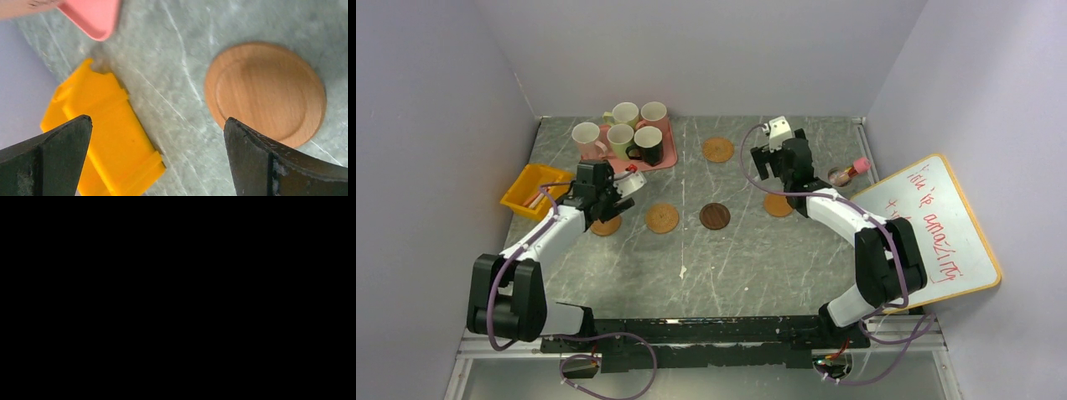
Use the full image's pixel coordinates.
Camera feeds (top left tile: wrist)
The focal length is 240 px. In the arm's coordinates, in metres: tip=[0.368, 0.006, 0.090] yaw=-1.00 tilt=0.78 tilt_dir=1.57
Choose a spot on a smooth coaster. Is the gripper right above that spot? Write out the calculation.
Smooth coaster: pixel (265, 93)
Going straight down, the gripper lands at: (212, 82)
Offset right in the picture ≈ 0.042 m
Offset up in the picture ≈ 0.005 m (measured in the arm's xy plane; from this camera angle, the point appears below the landing spot)
Picture right, in the arm's axes = (cos(yaw), sin(yaw)) = (cos(-1.00), sin(-1.00)) = (0.540, -0.841)
Picture up, in the arm's axes = (-sin(yaw), cos(yaw)) = (0.841, 0.540)
Move = offset right * picture right + offset up * picture up = 0.042 * (0.540, -0.841) + 0.005 * (0.841, 0.540) = (0.027, -0.033) m
Goal = tip + move = (0.368, 0.006) + (0.027, -0.033) = (0.395, -0.027) m
Distance to move = sqrt(0.027^2 + (-0.033)^2) = 0.043 m
Lined up (within 0.02 m)? 0.043 >= 0.02, so no
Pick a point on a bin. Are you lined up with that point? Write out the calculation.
Bin: pixel (105, 145)
Going straight down, the gripper lands at: (212, 82)
Offset right in the picture ≈ -0.095 m
Offset up in the picture ≈ -0.090 m
Picture right, in the arm's axes = (cos(yaw), sin(yaw)) = (cos(-1.00), sin(-1.00)) = (0.540, -0.841)
Picture up, in the arm's axes = (-sin(yaw), cos(yaw)) = (0.841, 0.540)
Move = offset right * picture right + offset up * picture up = -0.095 * (0.540, -0.841) + (-0.090) * (0.841, 0.540) = (-0.127, 0.031) m
Goal = tip + move = (0.368, 0.006) + (-0.127, 0.031) = (0.241, 0.037) m
Distance to move = sqrt((-0.127)^2 + 0.031^2) = 0.131 m
Lined up (within 0.02 m)? 0.131 >= 0.02, so no
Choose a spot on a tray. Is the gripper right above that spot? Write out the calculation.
Tray: pixel (99, 4)
Going straight down, the gripper lands at: (212, 82)
Offset right in the picture ≈ -0.149 m
Offset up in the picture ≈ 0.047 m
Picture right, in the arm's axes = (cos(yaw), sin(yaw)) = (cos(-1.00), sin(-1.00)) = (0.540, -0.841)
Picture up, in the arm's axes = (-sin(yaw), cos(yaw)) = (0.841, 0.540)
Move = offset right * picture right + offset up * picture up = -0.149 * (0.540, -0.841) + 0.047 * (0.841, 0.540) = (-0.041, 0.151) m
Goal = tip + move = (0.368, 0.006) + (-0.041, 0.151) = (0.327, 0.157) m
Distance to move = sqrt((-0.041)^2 + 0.151^2) = 0.156 m
Lined up (within 0.02 m)? 0.156 >= 0.02, so no
